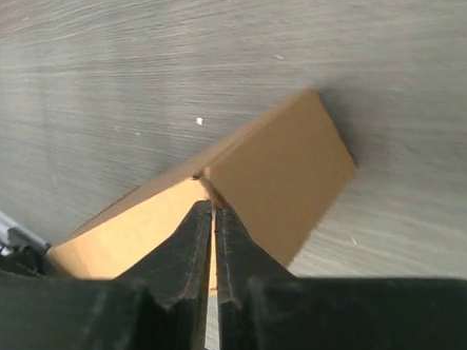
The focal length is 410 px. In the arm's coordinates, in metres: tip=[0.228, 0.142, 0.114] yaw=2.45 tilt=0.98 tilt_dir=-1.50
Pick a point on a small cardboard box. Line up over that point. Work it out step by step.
Small cardboard box: pixel (279, 170)
Where the gripper would land: (270, 193)
Error right in the image ≈ -0.004 m
Error up in the image ≈ 0.007 m
Image right, in the arm's axes = (cos(yaw), sin(yaw)) = (cos(2.45), sin(2.45)) = (-0.770, 0.638)
Image up, in the arm's axes = (-sin(yaw), cos(yaw)) = (-0.638, -0.770)
Move = error right × image right + error up × image up = -0.004 × (-0.770, 0.638) + 0.007 × (-0.638, -0.770) = (-0.001, -0.008) m
Goal = tip + move = (0.228, 0.142) + (-0.001, -0.008) = (0.227, 0.134) m
Distance to move = √((-0.001)² + (-0.008)²) = 0.008 m
Already lined up (within 0.02 m)? 0.008 < 0.02, so yes
